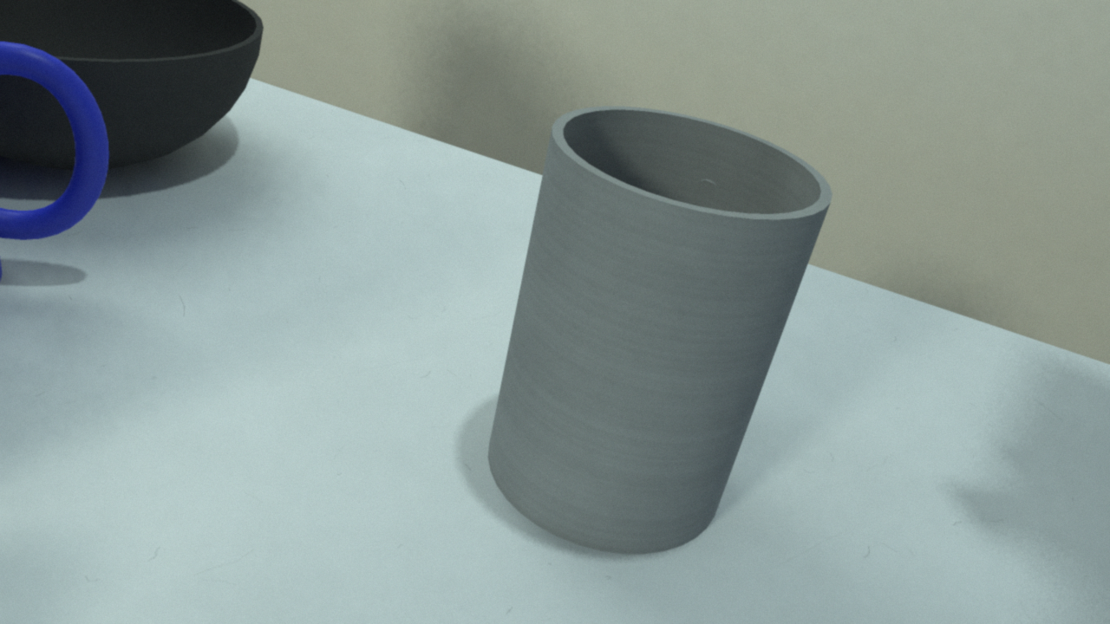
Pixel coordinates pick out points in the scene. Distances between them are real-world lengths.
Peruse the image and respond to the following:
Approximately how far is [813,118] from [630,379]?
50.5 cm

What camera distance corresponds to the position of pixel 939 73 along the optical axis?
639 mm

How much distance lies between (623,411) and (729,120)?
1.671ft

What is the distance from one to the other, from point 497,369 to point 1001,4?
18.70 inches

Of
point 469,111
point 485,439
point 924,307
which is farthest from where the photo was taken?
point 469,111

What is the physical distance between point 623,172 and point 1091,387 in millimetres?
269

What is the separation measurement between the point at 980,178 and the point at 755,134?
16.2cm

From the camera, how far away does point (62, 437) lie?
0.861ft

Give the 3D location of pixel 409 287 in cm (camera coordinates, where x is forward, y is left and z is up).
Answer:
(37.5, 5.9, 1.0)

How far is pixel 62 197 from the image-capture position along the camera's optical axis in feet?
1.019

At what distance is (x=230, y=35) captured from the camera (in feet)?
1.516

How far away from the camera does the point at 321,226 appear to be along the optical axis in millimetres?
406

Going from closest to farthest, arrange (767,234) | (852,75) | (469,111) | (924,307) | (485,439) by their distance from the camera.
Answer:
1. (767,234)
2. (485,439)
3. (924,307)
4. (852,75)
5. (469,111)

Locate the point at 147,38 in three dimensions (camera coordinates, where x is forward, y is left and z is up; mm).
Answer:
(478, 212, 143)

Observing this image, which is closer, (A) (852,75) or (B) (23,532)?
(B) (23,532)

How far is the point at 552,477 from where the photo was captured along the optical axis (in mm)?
259

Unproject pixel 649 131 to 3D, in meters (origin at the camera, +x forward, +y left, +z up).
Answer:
(0.277, -0.029, 0.055)

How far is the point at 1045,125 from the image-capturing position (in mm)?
627

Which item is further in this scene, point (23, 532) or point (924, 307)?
point (924, 307)

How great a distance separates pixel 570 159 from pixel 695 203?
0.073 m

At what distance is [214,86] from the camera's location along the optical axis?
1.281 ft

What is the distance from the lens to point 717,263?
0.219 meters

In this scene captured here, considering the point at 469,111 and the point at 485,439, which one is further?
the point at 469,111
